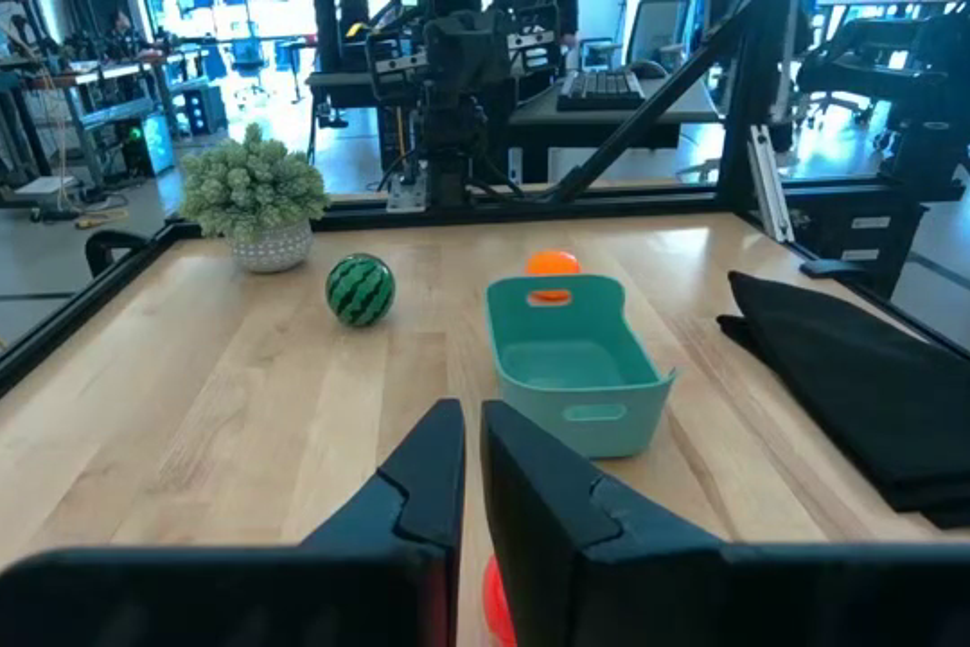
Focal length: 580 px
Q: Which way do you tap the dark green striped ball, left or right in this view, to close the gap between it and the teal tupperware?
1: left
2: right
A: 2
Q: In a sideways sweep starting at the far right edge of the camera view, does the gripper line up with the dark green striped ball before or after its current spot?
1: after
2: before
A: 1
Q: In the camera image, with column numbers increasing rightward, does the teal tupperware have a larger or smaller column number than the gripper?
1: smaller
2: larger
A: 2
